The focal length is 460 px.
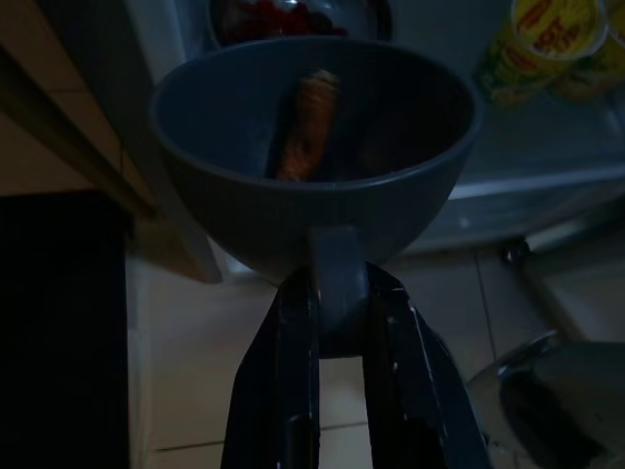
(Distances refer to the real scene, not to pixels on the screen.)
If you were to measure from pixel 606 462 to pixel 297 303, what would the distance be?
1.076 feet

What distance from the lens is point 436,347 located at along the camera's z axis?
0.256 ft

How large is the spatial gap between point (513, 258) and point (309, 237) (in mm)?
818

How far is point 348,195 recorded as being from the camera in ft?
0.314

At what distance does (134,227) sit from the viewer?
716 millimetres

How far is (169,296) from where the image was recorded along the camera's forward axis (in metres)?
0.704

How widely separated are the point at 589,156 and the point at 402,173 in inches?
19.24

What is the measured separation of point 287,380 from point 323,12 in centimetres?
39.7

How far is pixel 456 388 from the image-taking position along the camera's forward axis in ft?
0.233

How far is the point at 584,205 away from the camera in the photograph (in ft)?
1.968

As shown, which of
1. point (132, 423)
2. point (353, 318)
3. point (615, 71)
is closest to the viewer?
point (353, 318)

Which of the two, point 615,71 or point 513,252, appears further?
point 513,252

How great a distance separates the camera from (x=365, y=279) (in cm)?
9.5

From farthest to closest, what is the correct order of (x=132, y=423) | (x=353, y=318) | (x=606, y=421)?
(x=132, y=423) → (x=606, y=421) → (x=353, y=318)

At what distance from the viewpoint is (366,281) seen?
0.095m

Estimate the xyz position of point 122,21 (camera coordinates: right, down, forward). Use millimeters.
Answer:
(-91, -103, 217)

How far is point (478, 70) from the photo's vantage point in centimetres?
44.5

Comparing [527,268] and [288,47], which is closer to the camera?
[288,47]

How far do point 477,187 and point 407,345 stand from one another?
1.364ft

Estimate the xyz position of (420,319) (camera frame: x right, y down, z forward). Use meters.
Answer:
(0.020, 0.016, 0.083)

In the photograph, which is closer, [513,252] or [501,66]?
[501,66]

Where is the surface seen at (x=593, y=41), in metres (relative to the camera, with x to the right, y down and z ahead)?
(0.231, -0.159, 0.371)

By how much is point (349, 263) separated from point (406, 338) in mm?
23
